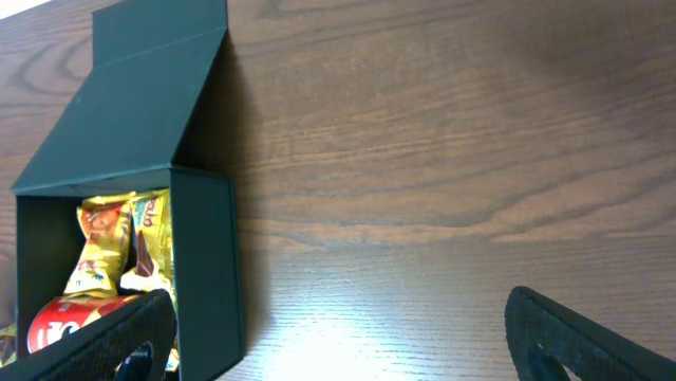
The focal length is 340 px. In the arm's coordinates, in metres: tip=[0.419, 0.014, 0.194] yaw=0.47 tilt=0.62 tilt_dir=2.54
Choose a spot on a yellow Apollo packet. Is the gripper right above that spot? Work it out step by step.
Yellow Apollo packet: pixel (104, 212)
Spot straight below the gripper: (413, 255)
Error right in the picture ≈ -0.322 m
Error up in the picture ≈ 0.036 m
Picture right, in the arm's axes = (cos(yaw), sin(yaw)) = (cos(0.47), sin(0.47)) = (0.892, 0.453)
Picture up, in the arm's axes = (-sin(yaw), cos(yaw)) = (-0.453, 0.892)
Move = error right × picture right + error up × picture up = -0.322 × (0.892, 0.453) + 0.036 × (-0.453, 0.892) = (-0.304, -0.114) m
New position = tip + move = (0.419, 0.014) + (-0.304, -0.114) = (0.115, -0.100) m
Distance to move = √((-0.304)² + (-0.114)²) = 0.325 m
Lined up (within 0.02 m)? 0.325 ≥ 0.02, so no
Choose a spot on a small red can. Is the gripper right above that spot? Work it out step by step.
Small red can: pixel (69, 312)
Spot straight below the gripper: (413, 255)
Error right in the picture ≈ -0.311 m
Error up in the picture ≈ -0.060 m
Picture right, in the arm's axes = (cos(yaw), sin(yaw)) = (cos(0.47), sin(0.47)) = (0.892, 0.453)
Picture up, in the arm's axes = (-sin(yaw), cos(yaw)) = (-0.453, 0.892)
Move = error right × picture right + error up × picture up = -0.311 × (0.892, 0.453) + (-0.060) × (-0.453, 0.892) = (-0.250, -0.194) m
New position = tip + move = (0.419, 0.014) + (-0.250, -0.194) = (0.169, -0.180) m
Distance to move = √((-0.250)² + (-0.194)²) = 0.316 m
Lined up (within 0.02 m)? 0.316 ≥ 0.02, so no
